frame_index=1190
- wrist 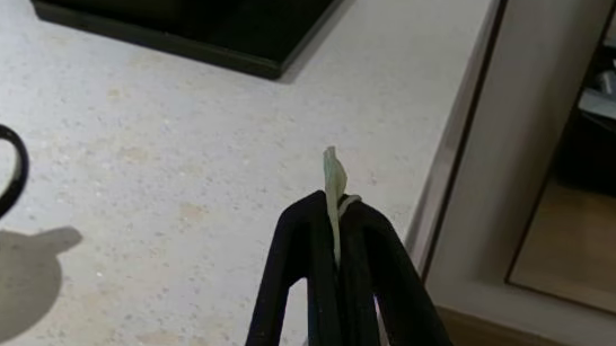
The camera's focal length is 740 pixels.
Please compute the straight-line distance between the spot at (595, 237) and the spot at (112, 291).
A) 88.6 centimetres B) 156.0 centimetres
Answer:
B)
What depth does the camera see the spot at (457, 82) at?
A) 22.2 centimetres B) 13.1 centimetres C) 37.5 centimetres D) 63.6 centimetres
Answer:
D)
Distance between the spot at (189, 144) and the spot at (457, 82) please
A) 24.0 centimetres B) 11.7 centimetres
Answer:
A)
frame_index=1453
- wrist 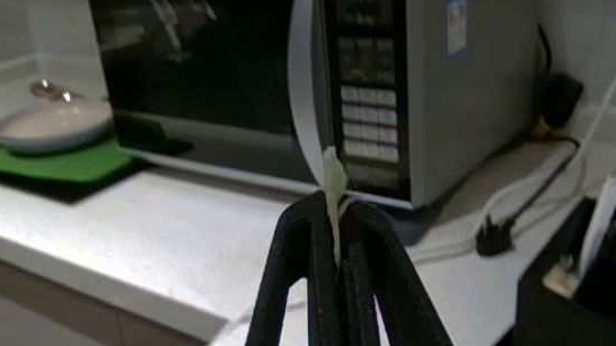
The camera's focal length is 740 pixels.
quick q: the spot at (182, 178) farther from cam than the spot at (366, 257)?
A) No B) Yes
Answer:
B)
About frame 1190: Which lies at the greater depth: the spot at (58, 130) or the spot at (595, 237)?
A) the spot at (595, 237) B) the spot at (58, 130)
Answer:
A)
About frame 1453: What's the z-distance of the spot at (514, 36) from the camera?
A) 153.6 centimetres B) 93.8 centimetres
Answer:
B)
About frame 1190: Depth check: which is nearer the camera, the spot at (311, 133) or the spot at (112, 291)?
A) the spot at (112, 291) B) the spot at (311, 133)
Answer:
A)
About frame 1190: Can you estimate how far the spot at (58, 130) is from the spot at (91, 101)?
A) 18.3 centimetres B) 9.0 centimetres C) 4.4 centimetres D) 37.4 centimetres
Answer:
C)
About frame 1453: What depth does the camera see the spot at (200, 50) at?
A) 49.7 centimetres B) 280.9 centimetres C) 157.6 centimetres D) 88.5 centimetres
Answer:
D)
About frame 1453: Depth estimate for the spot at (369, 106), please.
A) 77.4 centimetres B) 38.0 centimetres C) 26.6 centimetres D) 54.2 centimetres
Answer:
A)
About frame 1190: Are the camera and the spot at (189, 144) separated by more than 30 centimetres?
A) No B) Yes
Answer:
B)
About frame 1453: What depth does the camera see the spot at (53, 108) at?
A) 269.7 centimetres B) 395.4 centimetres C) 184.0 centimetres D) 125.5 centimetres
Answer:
D)
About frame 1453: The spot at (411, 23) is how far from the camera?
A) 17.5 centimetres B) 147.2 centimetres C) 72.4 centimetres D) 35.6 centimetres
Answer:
C)
